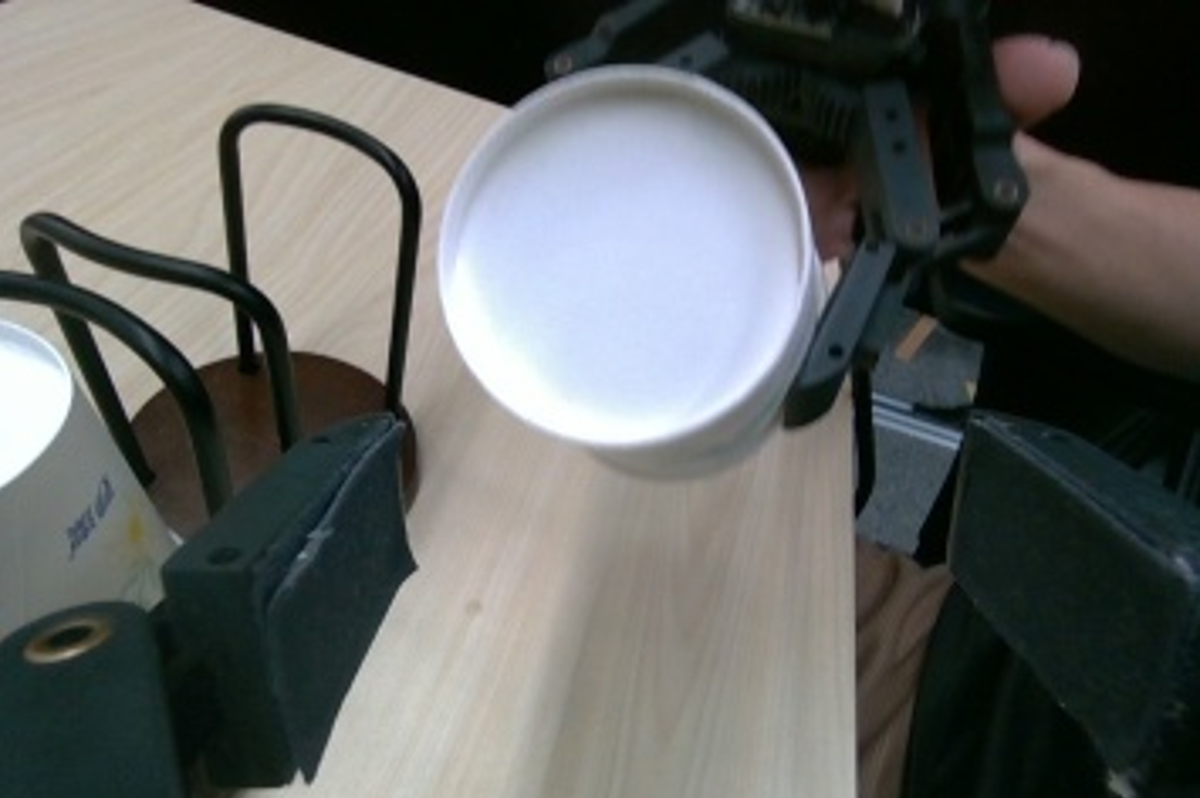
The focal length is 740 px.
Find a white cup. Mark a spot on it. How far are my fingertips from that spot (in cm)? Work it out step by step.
Where the fingertips would meet: at (671, 454), depth ≈ 11.4 cm
White cup: at (630, 272), depth ≈ 10.3 cm
Forward = object depth − fingertip depth = 10.3 − 11.4 = -1.1 cm
Right of the fingertips ≈ -0.7 cm
Down from the fingertips ≈ -2.6 cm
Total distance = √(forward² + right² + down²) = √((-1.1)² + (-0.7)² + (-2.6)²) = 2.9 cm
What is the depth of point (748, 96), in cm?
19.5
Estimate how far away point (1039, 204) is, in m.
0.311
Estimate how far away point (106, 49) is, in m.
0.473
